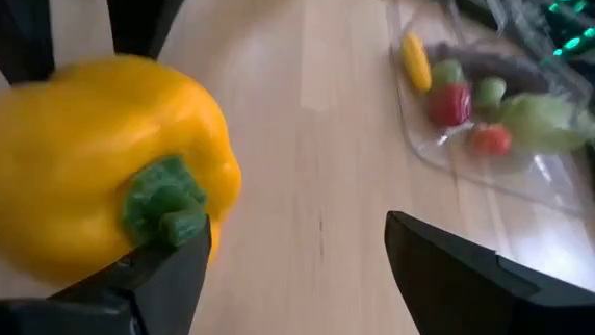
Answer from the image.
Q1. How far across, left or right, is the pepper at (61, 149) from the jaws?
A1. 2.4 inches to the left.

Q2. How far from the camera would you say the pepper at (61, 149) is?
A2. 3.4 inches.

